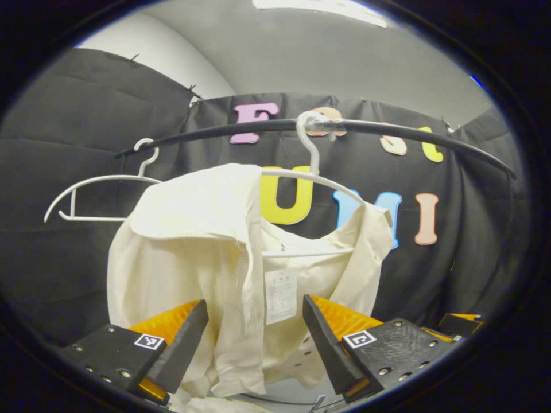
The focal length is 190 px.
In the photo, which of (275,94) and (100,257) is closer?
(100,257)

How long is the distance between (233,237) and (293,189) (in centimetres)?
81.0

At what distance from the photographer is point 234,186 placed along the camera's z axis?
14.9cm

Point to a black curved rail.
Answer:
(402,131)

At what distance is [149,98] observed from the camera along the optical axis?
806mm

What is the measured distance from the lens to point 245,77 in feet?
7.27

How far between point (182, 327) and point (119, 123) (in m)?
1.14

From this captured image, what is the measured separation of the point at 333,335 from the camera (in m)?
0.08

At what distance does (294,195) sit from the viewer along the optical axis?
90.6cm

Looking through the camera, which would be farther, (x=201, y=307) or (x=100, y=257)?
(x=100, y=257)

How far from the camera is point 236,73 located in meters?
2.11

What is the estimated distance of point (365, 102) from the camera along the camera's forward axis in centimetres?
91.8

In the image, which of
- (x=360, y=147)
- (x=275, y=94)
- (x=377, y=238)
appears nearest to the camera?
(x=377, y=238)

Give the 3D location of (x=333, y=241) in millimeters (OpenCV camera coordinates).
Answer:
(95, 63, 280)

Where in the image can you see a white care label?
[280,295]

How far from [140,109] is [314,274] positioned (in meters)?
1.30

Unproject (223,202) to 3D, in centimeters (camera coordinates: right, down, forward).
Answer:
(-3.9, -0.4, 13.4)

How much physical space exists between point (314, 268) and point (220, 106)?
4.566 ft

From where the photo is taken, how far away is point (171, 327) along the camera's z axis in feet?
0.25

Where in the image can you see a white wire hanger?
(313,172)
